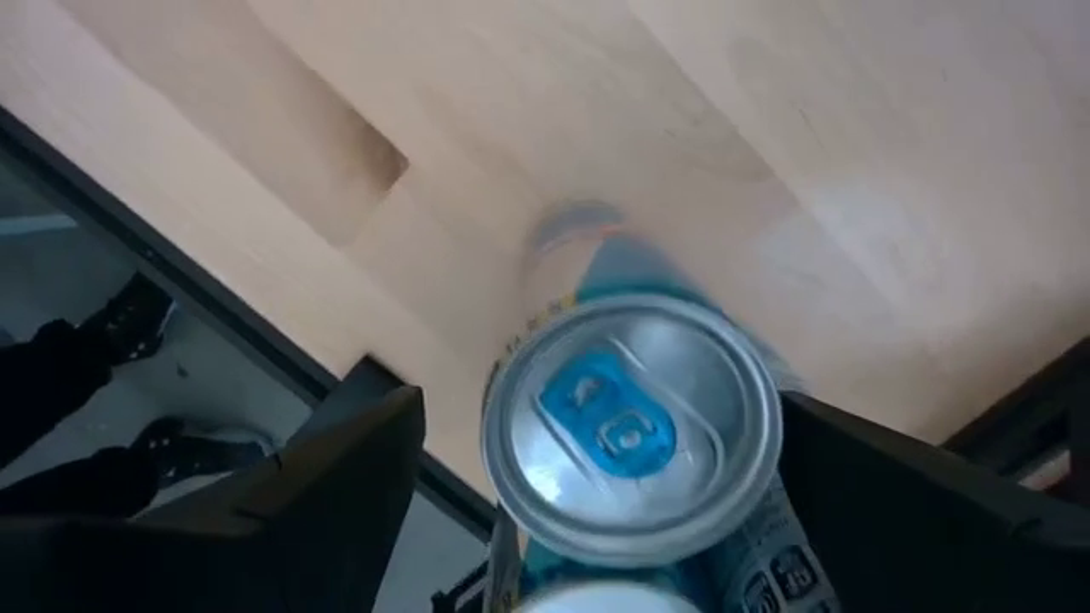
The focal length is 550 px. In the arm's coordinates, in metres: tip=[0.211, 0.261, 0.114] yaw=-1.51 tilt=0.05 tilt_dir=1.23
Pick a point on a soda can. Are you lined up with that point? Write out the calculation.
Soda can: at (631, 446)
Going straight down, the gripper lands at: (600, 404)
Offset right in the image ≈ 0.004 m
Offset up in the image ≈ 0.001 m
Image right, in the arm's axes = (cos(yaw), sin(yaw)) = (cos(-1.51), sin(-1.51)) = (0.061, -0.998)
Image up, in the arm's axes = (-sin(yaw), cos(yaw)) = (0.998, 0.061)
Move = offset right · image right + offset up · image up = 0.004 · (0.061, -0.998) + 0.001 · (0.998, 0.061) = (0.001, -0.004) m
Goal = tip + move = (0.211, 0.261) + (0.001, -0.004) = (0.212, 0.257) m
Length of the move = √(0.001² + (-0.004)²) = 0.004 m
Lined up (within 0.02 m)? 0.004 < 0.02, so yes
